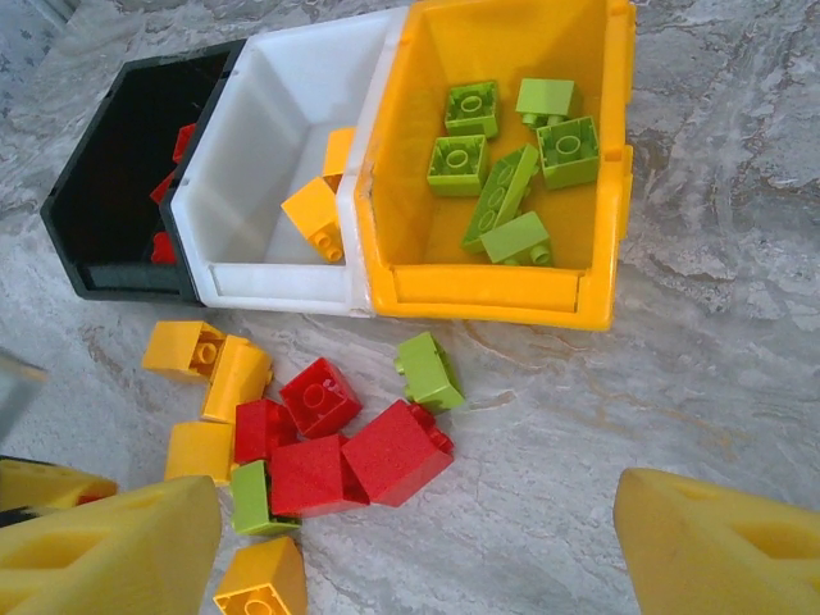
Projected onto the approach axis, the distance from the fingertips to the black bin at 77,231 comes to 27.1 cm.
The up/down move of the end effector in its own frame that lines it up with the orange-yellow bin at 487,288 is 2.3 cm down.
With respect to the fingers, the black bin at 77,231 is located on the left.
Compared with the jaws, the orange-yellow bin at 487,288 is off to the right.
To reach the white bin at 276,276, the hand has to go left.
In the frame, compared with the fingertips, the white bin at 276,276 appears higher.
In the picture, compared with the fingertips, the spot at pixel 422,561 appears lower.
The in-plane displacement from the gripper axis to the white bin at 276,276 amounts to 7.8 cm left and 3.4 cm down.
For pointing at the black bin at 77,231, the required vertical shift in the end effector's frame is down.
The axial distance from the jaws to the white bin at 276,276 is 19.9 cm.
